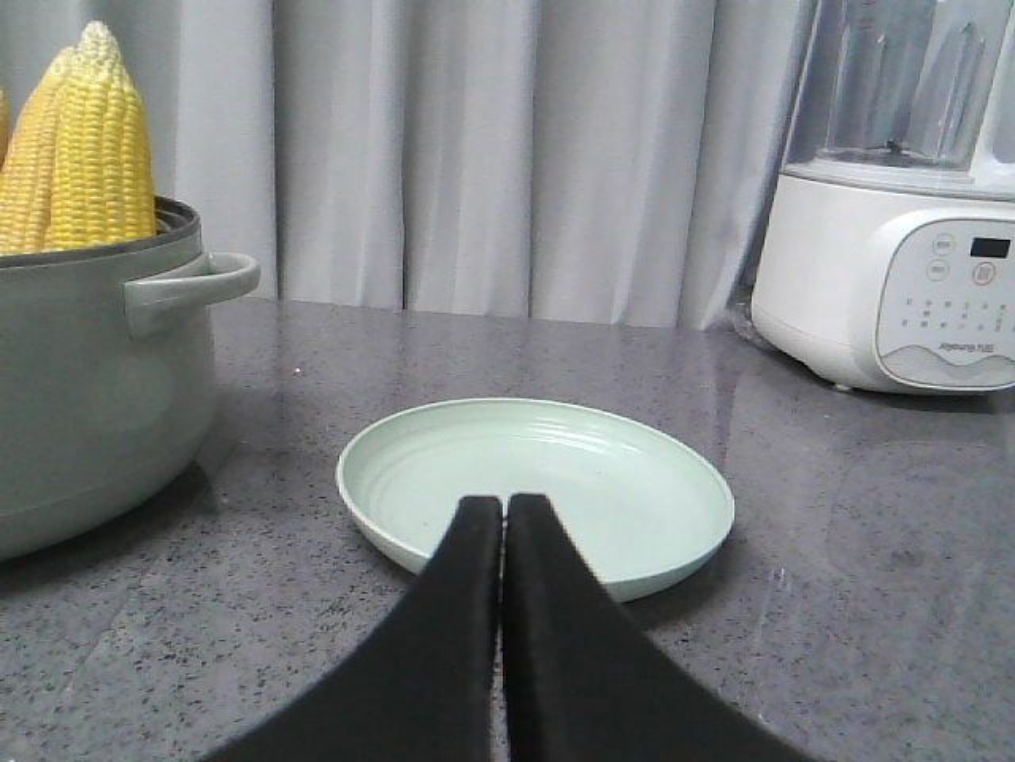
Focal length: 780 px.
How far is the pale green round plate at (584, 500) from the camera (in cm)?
37.6
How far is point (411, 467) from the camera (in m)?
0.434
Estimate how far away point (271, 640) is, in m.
0.309
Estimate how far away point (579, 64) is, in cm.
73.8
